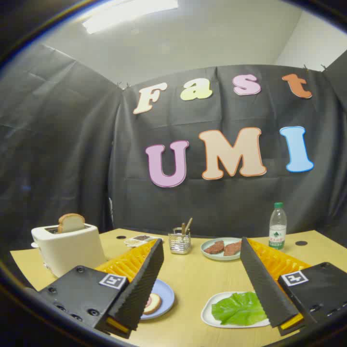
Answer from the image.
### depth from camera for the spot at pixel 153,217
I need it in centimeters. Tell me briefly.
The spot at pixel 153,217 appears at a camera distance of 104.0 cm.

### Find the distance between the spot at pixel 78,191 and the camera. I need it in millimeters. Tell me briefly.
The depth of the spot at pixel 78,191 is 907 mm.

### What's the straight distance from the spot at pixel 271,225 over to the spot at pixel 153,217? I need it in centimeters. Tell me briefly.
Between the spot at pixel 271,225 and the spot at pixel 153,217, the distance is 77.3 cm.

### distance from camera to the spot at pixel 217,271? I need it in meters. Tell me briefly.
The spot at pixel 217,271 is at a depth of 0.409 m.

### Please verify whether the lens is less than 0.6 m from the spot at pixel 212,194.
No

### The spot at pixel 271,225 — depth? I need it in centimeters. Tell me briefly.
The camera sees the spot at pixel 271,225 at a depth of 45.1 cm.

